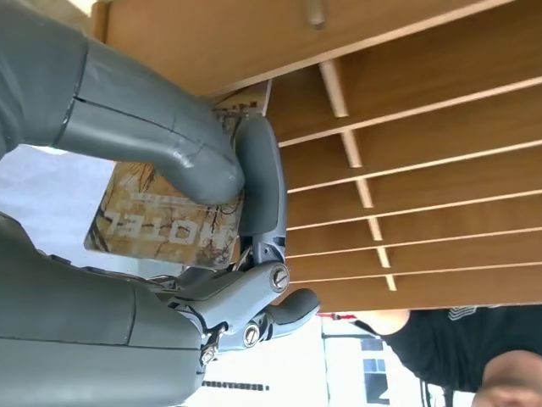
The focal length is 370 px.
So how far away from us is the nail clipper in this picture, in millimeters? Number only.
not in view
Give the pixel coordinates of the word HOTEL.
(160, 229)
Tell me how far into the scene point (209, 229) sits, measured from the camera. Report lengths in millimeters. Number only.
118
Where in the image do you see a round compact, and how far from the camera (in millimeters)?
round compact not found
